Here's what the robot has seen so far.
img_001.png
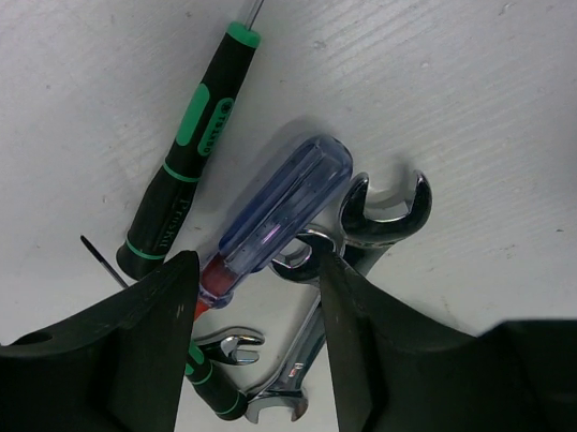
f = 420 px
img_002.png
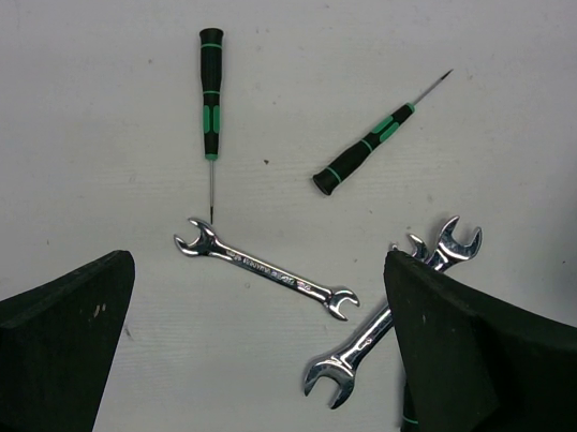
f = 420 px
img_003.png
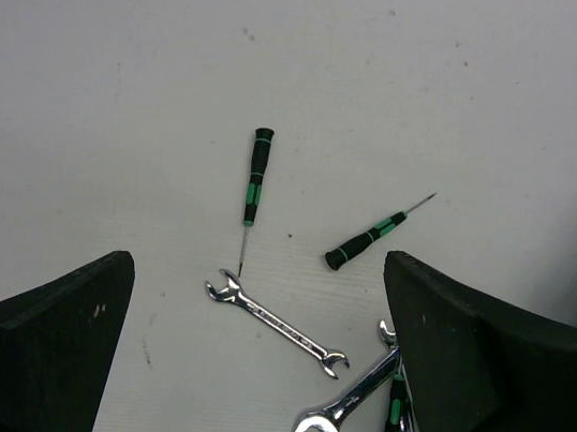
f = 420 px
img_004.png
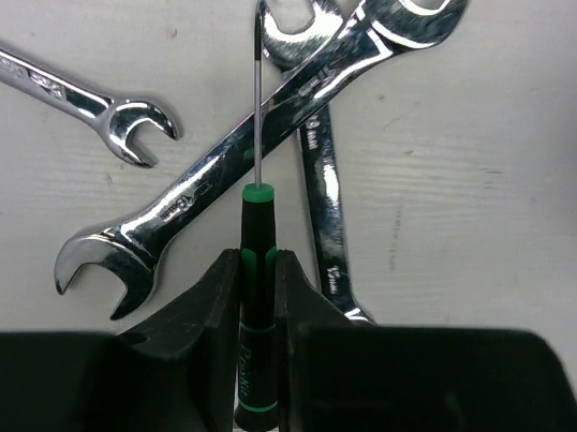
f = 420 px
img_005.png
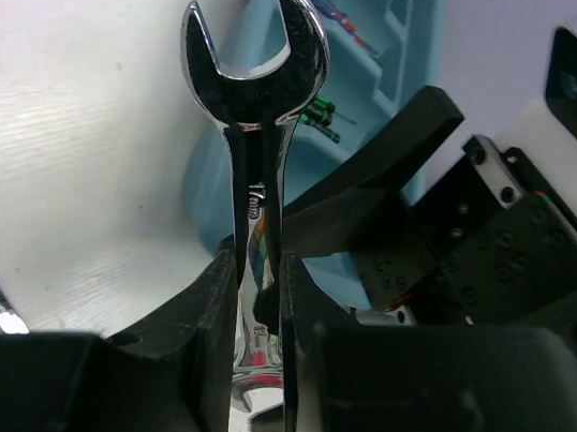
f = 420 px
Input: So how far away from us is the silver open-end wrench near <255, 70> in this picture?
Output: approx. 0.11 metres
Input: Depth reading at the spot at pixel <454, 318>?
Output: approx. 0.19 metres
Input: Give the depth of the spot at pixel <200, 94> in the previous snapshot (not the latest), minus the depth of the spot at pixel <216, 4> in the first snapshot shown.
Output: 0.03 metres
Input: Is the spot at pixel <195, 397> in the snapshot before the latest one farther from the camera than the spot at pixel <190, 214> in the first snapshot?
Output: nope
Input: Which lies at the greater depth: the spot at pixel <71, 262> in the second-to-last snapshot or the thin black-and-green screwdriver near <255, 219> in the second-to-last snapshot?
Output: the spot at pixel <71, 262> in the second-to-last snapshot
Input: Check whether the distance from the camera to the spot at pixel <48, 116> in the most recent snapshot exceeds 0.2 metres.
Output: yep
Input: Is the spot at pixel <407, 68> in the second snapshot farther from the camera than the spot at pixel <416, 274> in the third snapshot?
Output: yep
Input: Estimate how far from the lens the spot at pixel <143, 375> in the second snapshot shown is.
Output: approx. 0.31 metres
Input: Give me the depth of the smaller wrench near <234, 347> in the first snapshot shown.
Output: approx. 0.21 metres
